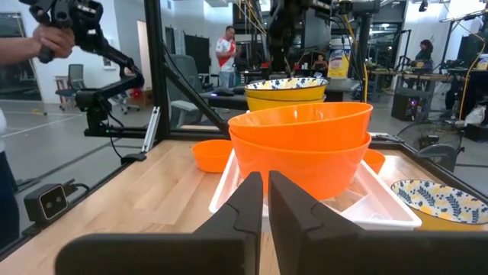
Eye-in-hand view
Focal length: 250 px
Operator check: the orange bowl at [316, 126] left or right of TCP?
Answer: Right
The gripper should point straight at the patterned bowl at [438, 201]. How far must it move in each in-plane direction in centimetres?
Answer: 31.5 centimetres to the right / 18.4 centimetres down
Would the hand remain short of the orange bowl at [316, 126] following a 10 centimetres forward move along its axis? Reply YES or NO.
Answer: NO
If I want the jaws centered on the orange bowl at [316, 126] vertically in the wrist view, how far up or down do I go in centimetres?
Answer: 0.8 centimetres up
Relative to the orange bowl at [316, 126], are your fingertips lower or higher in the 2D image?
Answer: Lower
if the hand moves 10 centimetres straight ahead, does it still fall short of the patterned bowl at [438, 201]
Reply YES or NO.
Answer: YES
